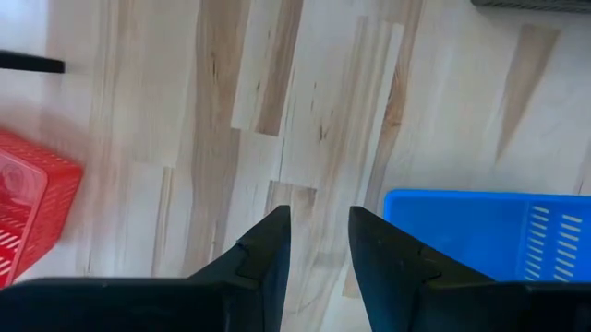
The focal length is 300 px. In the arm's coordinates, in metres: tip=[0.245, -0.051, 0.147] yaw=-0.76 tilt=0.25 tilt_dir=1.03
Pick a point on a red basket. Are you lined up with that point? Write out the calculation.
Red basket: pixel (42, 170)
Spot straight below the gripper: (319, 170)
Error right in the image ≈ -0.216 m
Error up in the image ≈ 0.005 m
Image right, in the arm's axes = (cos(yaw), sin(yaw)) = (cos(-0.76), sin(-0.76)) = (0.725, -0.689)
Image up, in the arm's axes = (-sin(yaw), cos(yaw)) = (0.689, 0.725)
Move = error right * image right + error up * image up = -0.216 * (0.725, -0.689) + 0.005 * (0.689, 0.725) = (-0.153, 0.152) m
New position = tip + move = (0.245, -0.051) + (-0.153, 0.152) = (0.092, 0.101) m
Distance to move = sqrt((-0.153)^2 + 0.152^2) = 0.216 m
Lined up (within 0.02 m)? 0.216 >= 0.02, so no
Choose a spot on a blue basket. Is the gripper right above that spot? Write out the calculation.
Blue basket: pixel (515, 234)
Spot straight below the gripper: (319, 170)
Error right in the image ≈ 0.180 m
Error up in the image ≈ -0.058 m
Image right, in the arm's axes = (cos(yaw), sin(yaw)) = (cos(-0.76), sin(-0.76)) = (0.725, -0.689)
Image up, in the arm's axes = (-sin(yaw), cos(yaw)) = (0.689, 0.725)
Move = error right * image right + error up * image up = 0.180 * (0.725, -0.689) + (-0.058) * (0.689, 0.725) = (0.091, -0.166) m
New position = tip + move = (0.245, -0.051) + (0.091, -0.166) = (0.336, -0.217) m
Distance to move = sqrt(0.091^2 + (-0.166)^2) = 0.189 m
Lined up (within 0.02 m)? 0.189 >= 0.02, so no
